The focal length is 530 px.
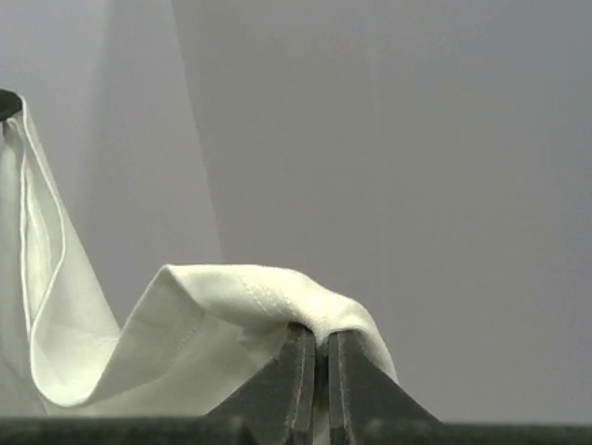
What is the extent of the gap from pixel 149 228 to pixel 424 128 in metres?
0.511

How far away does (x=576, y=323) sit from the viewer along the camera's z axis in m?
0.583

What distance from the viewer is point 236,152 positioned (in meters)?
0.921

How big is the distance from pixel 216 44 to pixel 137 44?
0.405ft

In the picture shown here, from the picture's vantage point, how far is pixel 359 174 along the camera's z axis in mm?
747

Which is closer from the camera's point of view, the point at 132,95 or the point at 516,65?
the point at 516,65

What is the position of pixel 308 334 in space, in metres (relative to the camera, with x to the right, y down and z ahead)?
(0.003, 0.026, 0.123)

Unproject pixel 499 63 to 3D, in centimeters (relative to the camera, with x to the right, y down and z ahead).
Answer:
(21.6, -16.9, 56.2)

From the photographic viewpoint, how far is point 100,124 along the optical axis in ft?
2.787

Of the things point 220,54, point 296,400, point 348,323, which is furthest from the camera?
point 220,54

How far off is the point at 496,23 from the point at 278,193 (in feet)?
1.429

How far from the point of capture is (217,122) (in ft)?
3.051

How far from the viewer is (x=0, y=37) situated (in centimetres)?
73.9

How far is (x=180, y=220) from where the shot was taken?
97.3cm

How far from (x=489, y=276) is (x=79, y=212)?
0.614 meters

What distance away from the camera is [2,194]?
35.9 cm

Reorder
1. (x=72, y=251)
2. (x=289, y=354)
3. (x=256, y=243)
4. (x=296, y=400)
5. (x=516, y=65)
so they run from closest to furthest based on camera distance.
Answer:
(x=296, y=400) < (x=289, y=354) < (x=72, y=251) < (x=516, y=65) < (x=256, y=243)

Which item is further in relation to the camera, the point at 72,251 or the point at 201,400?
the point at 72,251

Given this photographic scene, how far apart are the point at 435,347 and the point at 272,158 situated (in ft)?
1.269

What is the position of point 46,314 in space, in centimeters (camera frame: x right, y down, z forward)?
(-13.0, 4.8, 28.3)

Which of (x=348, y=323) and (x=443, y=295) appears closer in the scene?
(x=348, y=323)

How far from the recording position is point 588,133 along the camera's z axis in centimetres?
51.7

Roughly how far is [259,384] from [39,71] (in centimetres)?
80.6
